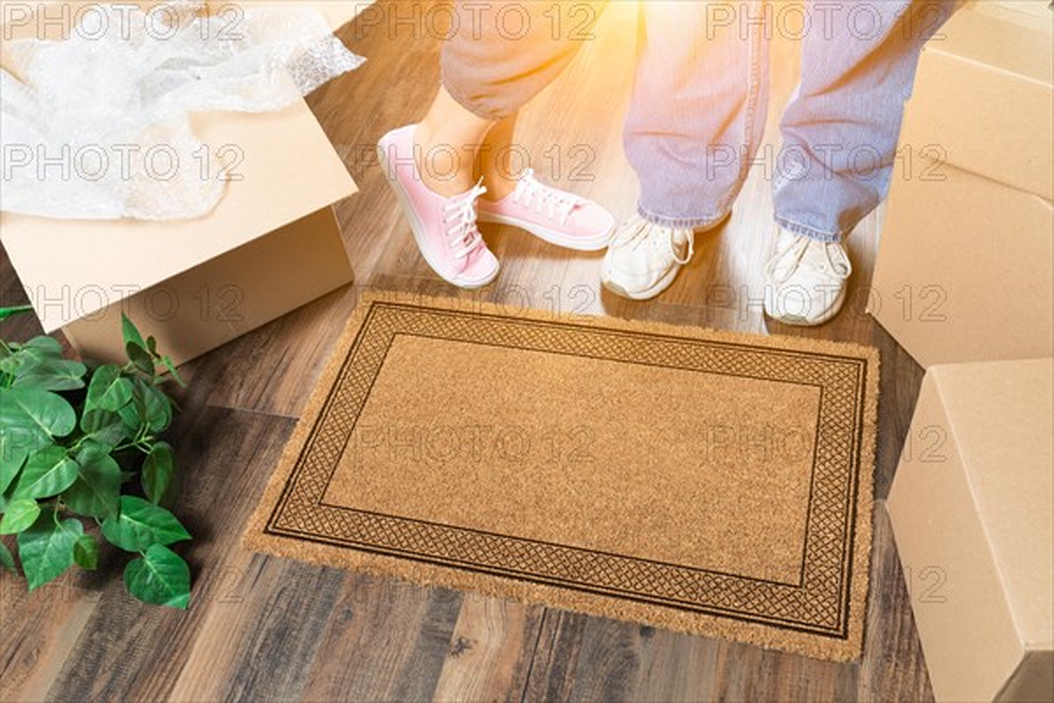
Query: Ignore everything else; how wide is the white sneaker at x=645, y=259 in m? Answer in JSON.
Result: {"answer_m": 0.10}
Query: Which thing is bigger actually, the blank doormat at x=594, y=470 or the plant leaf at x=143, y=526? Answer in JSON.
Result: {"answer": "blank doormat"}
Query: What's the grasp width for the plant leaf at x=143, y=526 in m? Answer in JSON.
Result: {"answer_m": 0.06}
